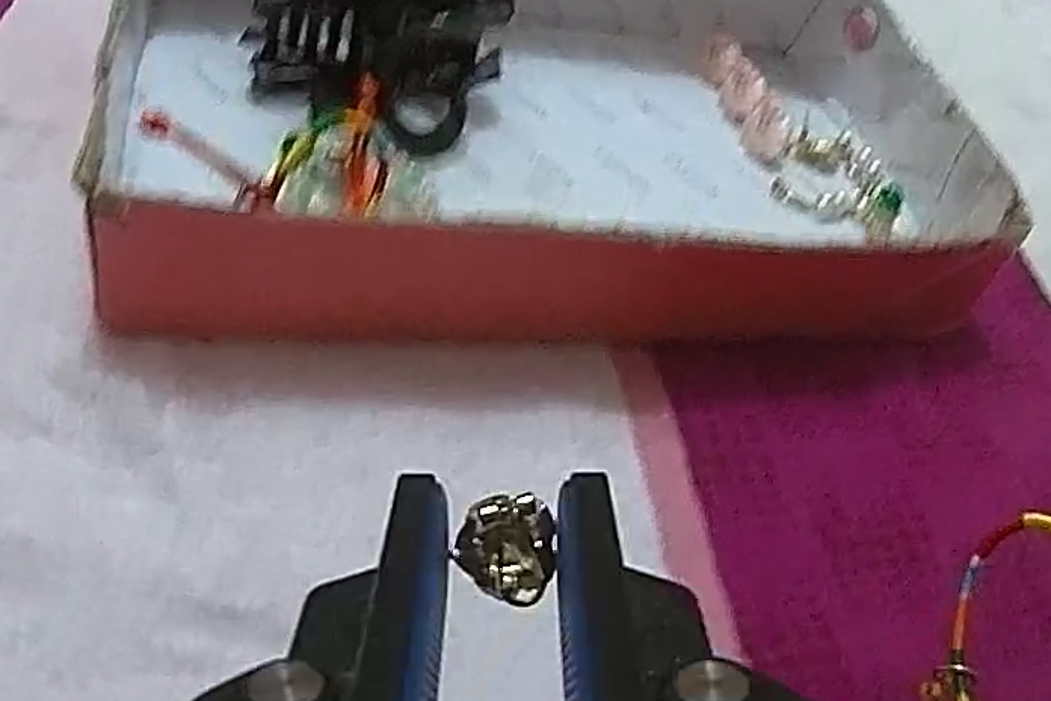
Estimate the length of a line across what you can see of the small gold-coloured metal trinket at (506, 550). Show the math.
Actual size ~ 1.5 cm
Edge pixels: (485, 594), (535, 494)
Apparent size = sqrt((535 - 485)**2 + (594 - 494)**2) = 112 px
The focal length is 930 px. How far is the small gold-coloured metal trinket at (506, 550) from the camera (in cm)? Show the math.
Depth = focal length * actual size / apparent size = 930 * 1.5 / 112 = 12.5 cm
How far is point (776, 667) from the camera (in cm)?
19.1
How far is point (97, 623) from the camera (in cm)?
16.4
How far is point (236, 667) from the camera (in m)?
0.17
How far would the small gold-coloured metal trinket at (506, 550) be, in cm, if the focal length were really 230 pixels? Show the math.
Depth = focal length * actual size / apparent size = 230 * 1.5 / 112 = 3.1 cm
